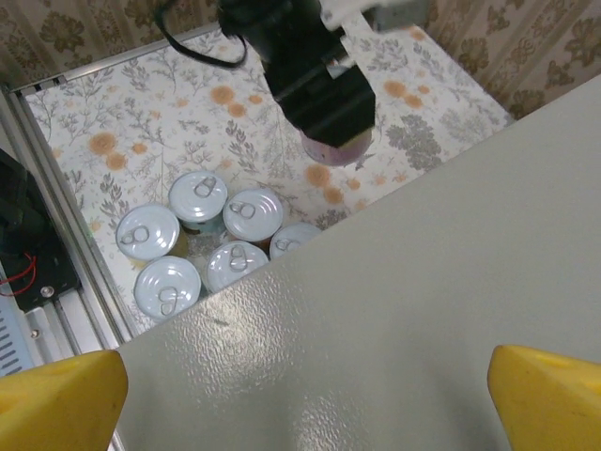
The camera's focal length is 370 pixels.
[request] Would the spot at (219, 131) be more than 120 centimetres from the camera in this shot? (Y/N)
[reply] N
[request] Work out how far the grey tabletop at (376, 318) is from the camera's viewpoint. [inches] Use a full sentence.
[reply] The grey tabletop at (376, 318) has a depth from the camera of 5.3 inches.
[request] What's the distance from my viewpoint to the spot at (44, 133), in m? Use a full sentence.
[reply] The spot at (44, 133) has a depth from the camera of 0.550 metres.
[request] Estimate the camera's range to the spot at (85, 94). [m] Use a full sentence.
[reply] Along the camera's viewing axis, the spot at (85, 94) is 0.586 metres out.
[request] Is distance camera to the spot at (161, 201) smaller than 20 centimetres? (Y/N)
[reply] N
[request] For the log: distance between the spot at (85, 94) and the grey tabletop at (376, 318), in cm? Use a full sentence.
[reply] The Euclidean distance from the spot at (85, 94) to the grey tabletop at (376, 318) measures 63.8 centimetres.
